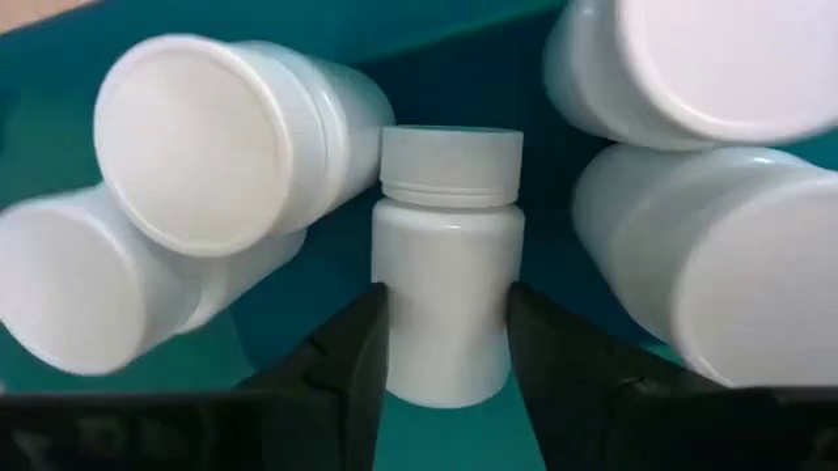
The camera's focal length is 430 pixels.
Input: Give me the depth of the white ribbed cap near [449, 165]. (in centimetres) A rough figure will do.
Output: Around 9 centimetres.
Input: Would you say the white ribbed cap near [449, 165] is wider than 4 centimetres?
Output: Nope.
